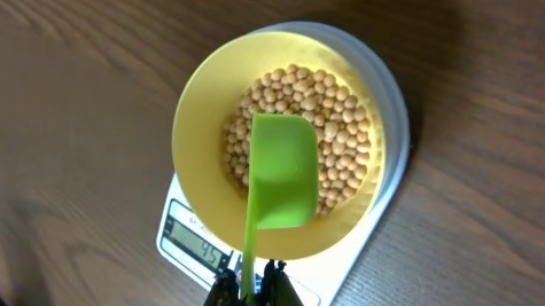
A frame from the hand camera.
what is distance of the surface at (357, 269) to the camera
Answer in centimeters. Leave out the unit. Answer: 26.3
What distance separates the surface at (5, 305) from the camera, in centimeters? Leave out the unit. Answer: 46.9
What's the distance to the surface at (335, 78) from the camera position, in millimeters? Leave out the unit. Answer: 213
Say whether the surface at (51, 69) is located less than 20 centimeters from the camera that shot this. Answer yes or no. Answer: no
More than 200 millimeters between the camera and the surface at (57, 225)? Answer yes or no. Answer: yes
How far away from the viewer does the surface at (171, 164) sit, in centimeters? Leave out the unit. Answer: 32.3
